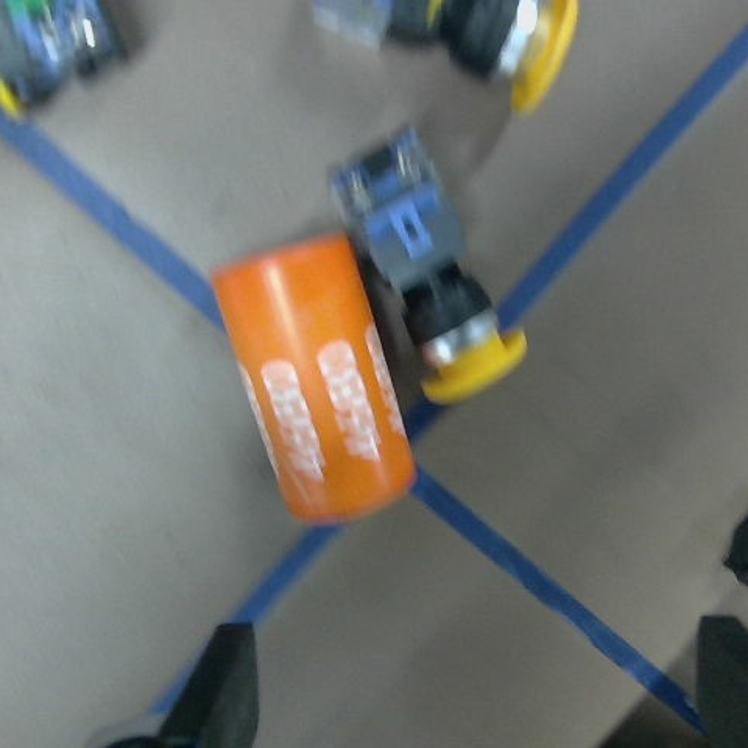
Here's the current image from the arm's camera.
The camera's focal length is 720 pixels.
Input: State the lateral offset of the yellow button located at [433, 289] with respect to the gripper tips. Give it in inches.
Output: left by 0.3 in
Input: How far up or down in the gripper frame must the TCP shift to be aligned with the yellow button located at [433, 289]?
[A] down by 3.0 in
[B] up by 3.0 in
Output: B
Input: would 2 in of forward travel leave the gripper short of the yellow button located at [433, 289]
[A] Yes
[B] No
Output: A
